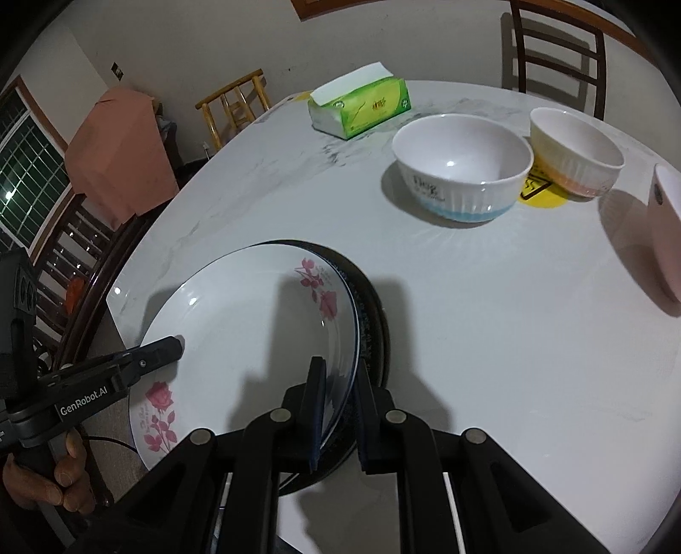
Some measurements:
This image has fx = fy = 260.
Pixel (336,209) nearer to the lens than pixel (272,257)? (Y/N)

N

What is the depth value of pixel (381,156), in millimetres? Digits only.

278

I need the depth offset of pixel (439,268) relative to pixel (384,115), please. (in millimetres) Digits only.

-125

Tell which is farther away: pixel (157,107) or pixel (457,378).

pixel (157,107)

